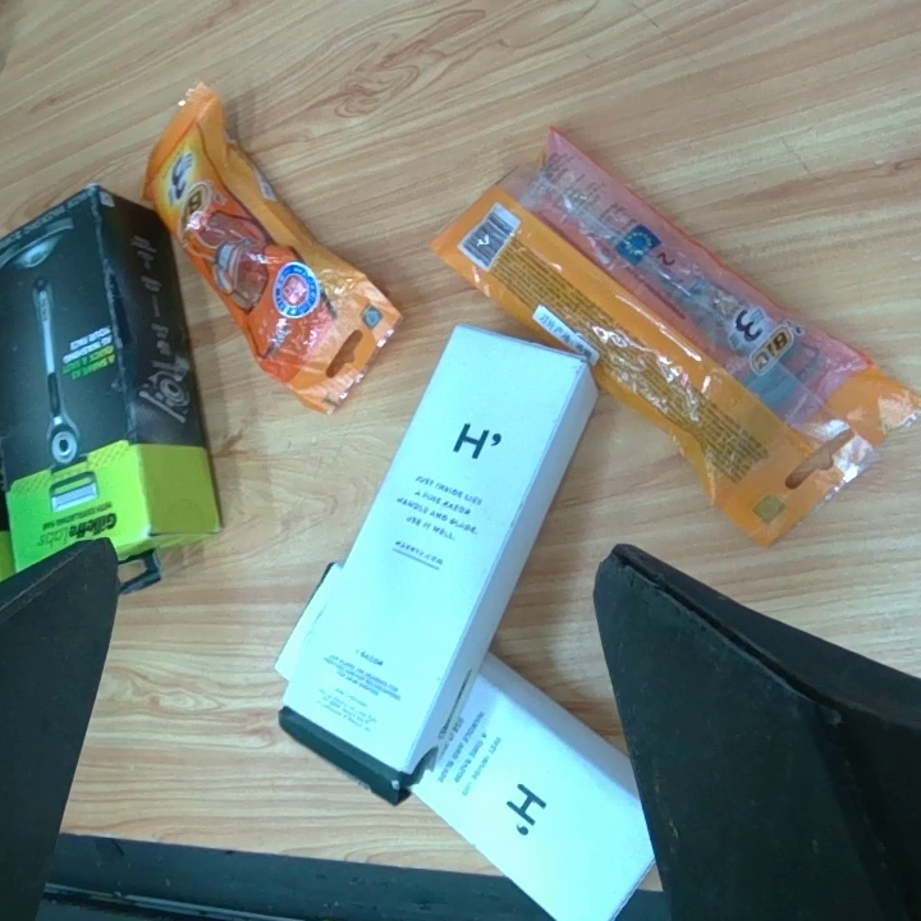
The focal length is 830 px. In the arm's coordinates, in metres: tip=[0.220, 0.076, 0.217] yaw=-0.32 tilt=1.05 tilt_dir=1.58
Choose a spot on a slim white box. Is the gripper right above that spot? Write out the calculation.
Slim white box: at (526, 784)
Where the gripper would land: (611, 535)
Offset right in the picture ~ -0.026 m
Offset up in the picture ~ -0.093 m
Picture right, in the arm's axes = (cos(yaw), sin(yaw)) = (cos(-0.32), sin(-0.32)) = (0.949, -0.315)
Picture up, in the arm's axes = (-sin(yaw), cos(yaw)) = (0.315, 0.949)
Move = offset right * picture right + offset up * picture up = -0.026 * (0.949, -0.315) + (-0.093) * (0.315, 0.949) = (-0.054, -0.080) m
Target = tip + move = (0.220, 0.076) + (-0.054, -0.080) = (0.166, -0.004) m
Length of the move = sqrt((-0.054)**2 + (-0.080)**2) = 0.097 m
Lined up (within 0.02 m)? 0.097 >= 0.02, so no
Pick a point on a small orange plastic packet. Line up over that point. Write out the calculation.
Small orange plastic packet: at (316, 317)
Where the gripper would land: (611, 535)
Offset right in the picture ~ -0.124 m
Offset up in the picture ~ 0.099 m
Picture right, in the arm's axes = (cos(yaw), sin(yaw)) = (cos(-0.32), sin(-0.32)) = (0.949, -0.315)
Picture up, in the arm's axes = (-sin(yaw), cos(yaw)) = (0.315, 0.949)
Move = offset right * picture right + offset up * picture up = -0.124 * (0.949, -0.315) + 0.099 * (0.315, 0.949) = (-0.086, 0.133) m
Target = tip + move = (0.220, 0.076) + (-0.086, 0.133) = (0.134, 0.209) m
Length of the move = sqrt((-0.086)**2 + 0.133**2) = 0.158 m
Already lined up (within 0.02 m)? 0.158 >= 0.02, so no
